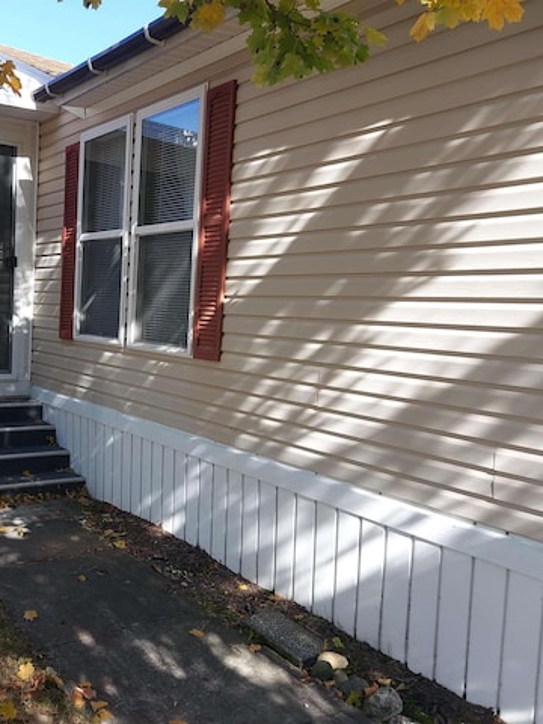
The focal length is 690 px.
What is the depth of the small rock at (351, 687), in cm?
297.6
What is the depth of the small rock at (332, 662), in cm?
311.7
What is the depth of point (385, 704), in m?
2.812
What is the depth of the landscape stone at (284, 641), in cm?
334.2
